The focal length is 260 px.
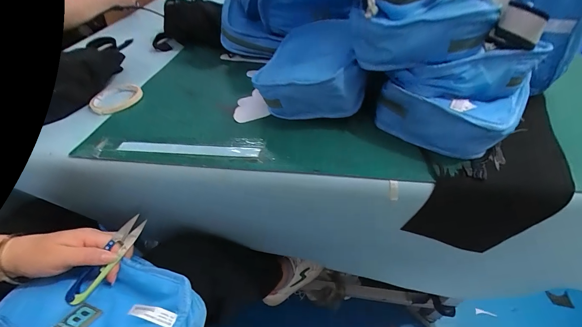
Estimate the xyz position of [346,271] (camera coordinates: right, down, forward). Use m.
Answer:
(0.110, 0.213, 0.518)

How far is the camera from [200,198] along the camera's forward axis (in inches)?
17.17

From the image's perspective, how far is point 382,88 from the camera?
376mm

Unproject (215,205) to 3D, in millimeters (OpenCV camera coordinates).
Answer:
(-129, 72, 448)

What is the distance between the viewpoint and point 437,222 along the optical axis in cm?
36.7

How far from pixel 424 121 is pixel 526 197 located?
0.15 m

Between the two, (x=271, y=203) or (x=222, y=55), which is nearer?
(x=271, y=203)

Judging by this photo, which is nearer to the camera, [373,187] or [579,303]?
[373,187]

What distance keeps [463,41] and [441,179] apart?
0.17 meters

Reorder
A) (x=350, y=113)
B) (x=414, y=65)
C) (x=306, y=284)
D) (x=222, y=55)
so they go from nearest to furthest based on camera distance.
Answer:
(x=414, y=65) < (x=350, y=113) < (x=222, y=55) < (x=306, y=284)

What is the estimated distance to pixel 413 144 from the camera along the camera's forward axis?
375 mm

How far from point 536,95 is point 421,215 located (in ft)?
0.96

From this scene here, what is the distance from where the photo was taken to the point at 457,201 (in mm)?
339

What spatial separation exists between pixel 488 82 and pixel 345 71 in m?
0.17

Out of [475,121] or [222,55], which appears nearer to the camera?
[475,121]

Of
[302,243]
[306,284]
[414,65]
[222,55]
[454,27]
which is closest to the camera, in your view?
[454,27]

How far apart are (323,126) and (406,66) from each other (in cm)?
14.1

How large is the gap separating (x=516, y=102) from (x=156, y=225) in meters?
0.61

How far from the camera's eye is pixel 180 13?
64.4 centimetres

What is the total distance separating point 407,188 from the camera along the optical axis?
1.093 feet

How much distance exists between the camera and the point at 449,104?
1.072 ft

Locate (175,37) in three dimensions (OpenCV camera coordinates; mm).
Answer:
(-288, -315, 658)

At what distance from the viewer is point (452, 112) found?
12.81 inches
